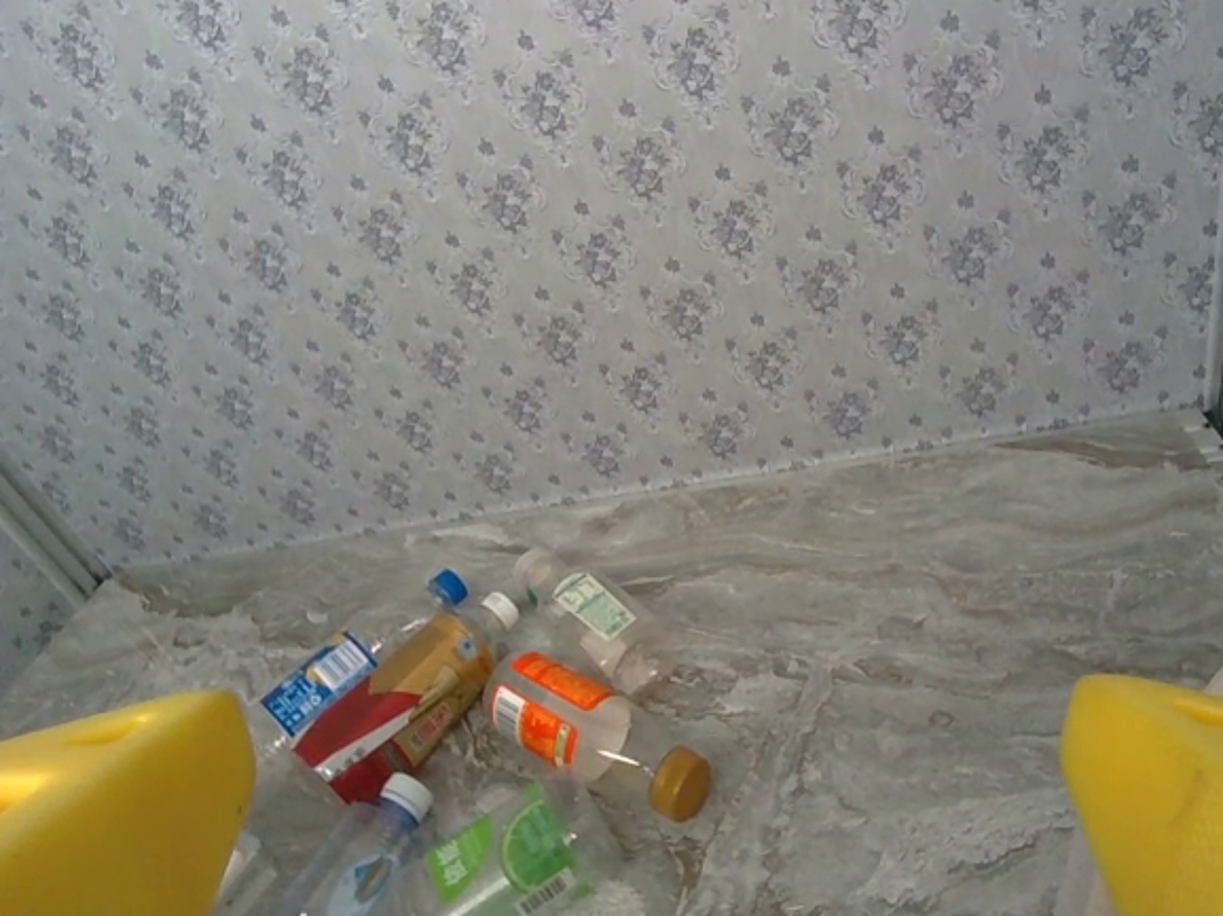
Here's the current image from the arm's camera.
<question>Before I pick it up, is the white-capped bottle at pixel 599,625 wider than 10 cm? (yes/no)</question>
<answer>no</answer>
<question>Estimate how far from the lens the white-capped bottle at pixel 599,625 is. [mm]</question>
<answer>Somewhere near 577 mm.</answer>
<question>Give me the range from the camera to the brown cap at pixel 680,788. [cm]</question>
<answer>Close to 48.0 cm.</answer>
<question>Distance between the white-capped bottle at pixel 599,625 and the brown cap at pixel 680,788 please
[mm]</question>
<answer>About 131 mm, straight-line.</answer>
